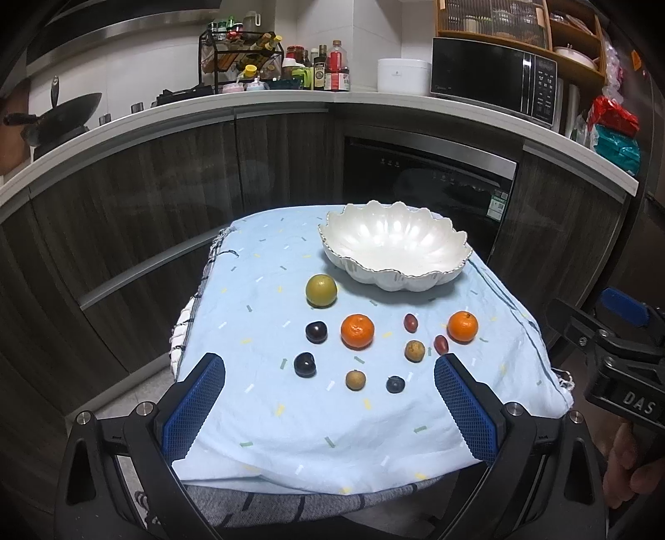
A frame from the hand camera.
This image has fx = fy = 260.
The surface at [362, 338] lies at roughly 31.4 centimetres from the camera.
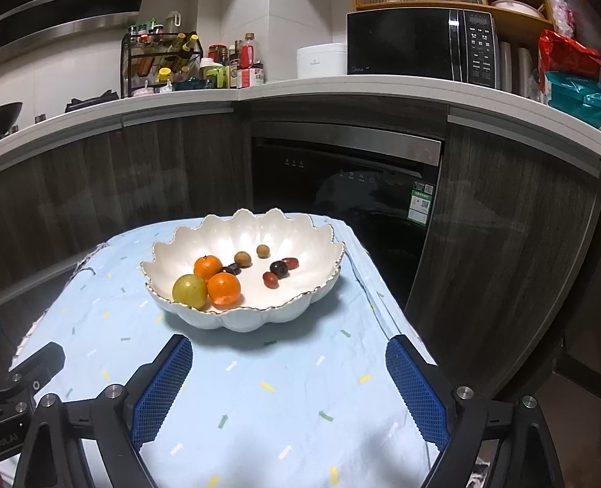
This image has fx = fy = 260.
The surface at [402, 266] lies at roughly 57.4 centimetres from the camera.
